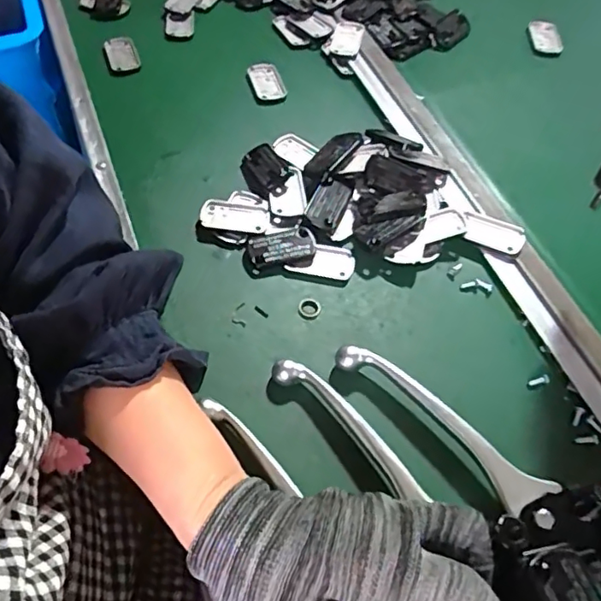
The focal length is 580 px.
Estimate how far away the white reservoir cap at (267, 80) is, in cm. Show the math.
Edge pixels: (260, 63), (275, 101)
Actual size ≈ 4.0 cm
Size in the image = √((275 - 260)² + (101 - 63)²) = 41 px
Distance from the camera = focal length × actual size / size in the image = 580 × 4.0 / 41 = 56.6 cm
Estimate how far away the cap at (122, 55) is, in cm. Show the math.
Edge pixels: (116, 37), (127, 73)
Actual size ≈ 3.7 cm
Size in the image = √((127 - 116)² + (73 - 37)²) = 38 px
Distance from the camera = focal length × actual size / size in the image = 580 × 3.7 / 38 = 56.5 cm
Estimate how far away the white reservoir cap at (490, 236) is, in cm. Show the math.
Edge pixels: (464, 221), (526, 241)
Actual size ≈ 5.0 cm
Size in the image = √((526 - 464)² + (241 - 221)²) = 65 px
Distance from the camera = focal length × actual size / size in the image = 580 × 5.0 / 65 = 44.6 cm
